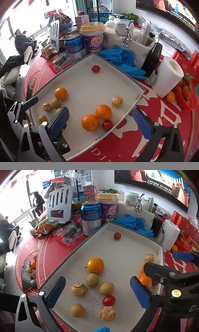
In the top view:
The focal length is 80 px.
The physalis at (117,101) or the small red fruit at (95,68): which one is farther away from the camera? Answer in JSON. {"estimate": "small red fruit"}
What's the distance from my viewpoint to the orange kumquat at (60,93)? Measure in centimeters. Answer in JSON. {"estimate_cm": 17.6}
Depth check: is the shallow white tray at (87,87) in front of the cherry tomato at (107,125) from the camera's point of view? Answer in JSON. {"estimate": false}
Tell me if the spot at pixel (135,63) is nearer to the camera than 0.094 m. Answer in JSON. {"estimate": false}
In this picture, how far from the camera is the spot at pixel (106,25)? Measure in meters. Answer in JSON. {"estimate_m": 0.240}
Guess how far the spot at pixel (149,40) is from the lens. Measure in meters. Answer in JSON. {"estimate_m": 0.144}
